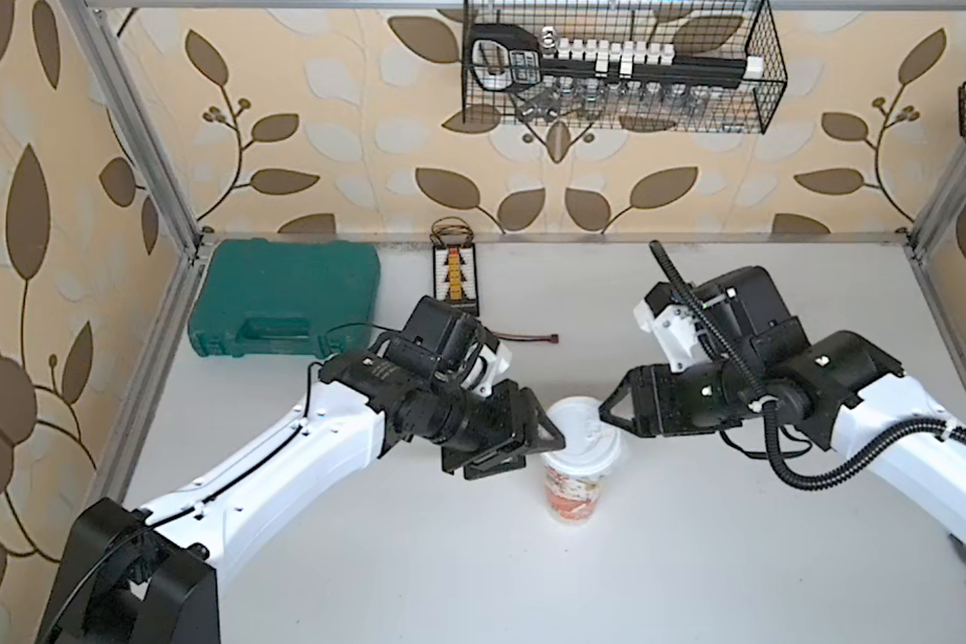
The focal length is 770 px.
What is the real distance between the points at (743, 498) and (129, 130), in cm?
96.4
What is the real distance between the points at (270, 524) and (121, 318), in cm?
65.3
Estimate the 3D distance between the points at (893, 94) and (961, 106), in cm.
19.9
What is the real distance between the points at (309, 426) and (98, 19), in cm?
71.9
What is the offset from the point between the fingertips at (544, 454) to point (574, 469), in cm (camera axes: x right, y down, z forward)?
3.0, 1.3, -1.3
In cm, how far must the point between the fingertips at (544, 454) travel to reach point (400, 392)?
25.7
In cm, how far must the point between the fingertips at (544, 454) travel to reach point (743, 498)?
29.1
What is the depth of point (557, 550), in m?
0.919
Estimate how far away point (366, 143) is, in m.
1.141
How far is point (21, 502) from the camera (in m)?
0.872
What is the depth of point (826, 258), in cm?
123.1
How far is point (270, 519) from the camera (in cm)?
50.6
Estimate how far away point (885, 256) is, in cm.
123.6
